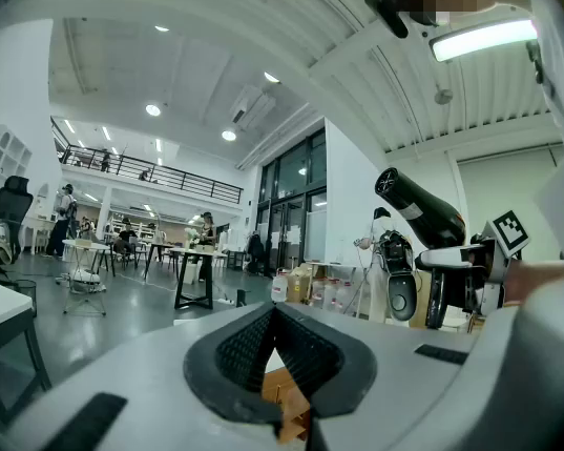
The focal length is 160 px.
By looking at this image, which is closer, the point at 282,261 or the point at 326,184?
the point at 326,184

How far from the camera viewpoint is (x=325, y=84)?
48.67 inches

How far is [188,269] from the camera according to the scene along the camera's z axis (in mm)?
2859

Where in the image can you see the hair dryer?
(420, 210)

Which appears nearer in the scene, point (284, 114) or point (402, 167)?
point (402, 167)

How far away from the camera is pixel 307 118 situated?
4179 mm

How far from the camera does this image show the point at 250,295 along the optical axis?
275.2 cm

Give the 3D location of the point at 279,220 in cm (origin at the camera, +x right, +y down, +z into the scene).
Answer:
(-6.8, -17.4, 511.1)

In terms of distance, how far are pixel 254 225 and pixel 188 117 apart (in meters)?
5.002

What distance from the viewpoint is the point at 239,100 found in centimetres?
394.5

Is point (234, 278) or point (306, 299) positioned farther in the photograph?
point (234, 278)

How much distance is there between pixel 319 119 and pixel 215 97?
11.365ft

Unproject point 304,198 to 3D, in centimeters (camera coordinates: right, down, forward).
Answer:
(60.5, -74.9, 425.1)

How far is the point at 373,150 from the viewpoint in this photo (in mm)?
2096

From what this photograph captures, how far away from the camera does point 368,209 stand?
8.492 feet

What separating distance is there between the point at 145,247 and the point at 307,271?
4.476 metres

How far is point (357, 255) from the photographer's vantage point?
259.5 cm

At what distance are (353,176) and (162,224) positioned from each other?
26.218 feet
